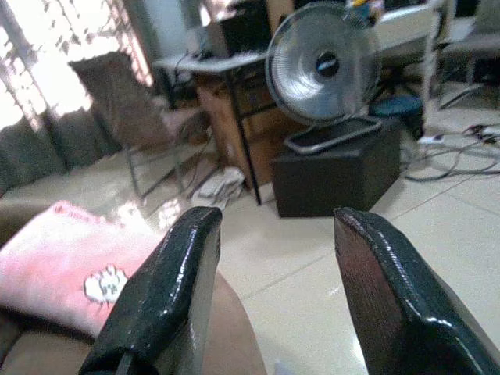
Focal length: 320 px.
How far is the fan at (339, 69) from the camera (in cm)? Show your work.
Physical span: about 40.6 cm
Edges: (269, 91), (378, 58)
Span in pixels = sqrt((378 - 269)^2 + (91 - 58)^2) = 114 px
Depth = focal length * physical span / span in pixels = 320 * 40.6 / 114 = 114.0 cm
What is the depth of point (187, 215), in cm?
8.9
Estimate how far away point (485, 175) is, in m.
1.304
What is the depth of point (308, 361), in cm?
83.1
